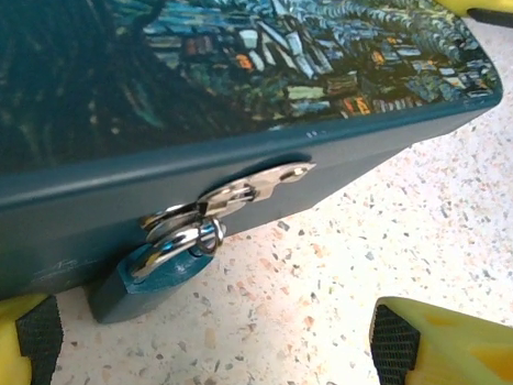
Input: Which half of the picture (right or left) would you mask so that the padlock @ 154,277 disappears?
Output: Left.
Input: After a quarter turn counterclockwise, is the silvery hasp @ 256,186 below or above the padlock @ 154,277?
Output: Above.
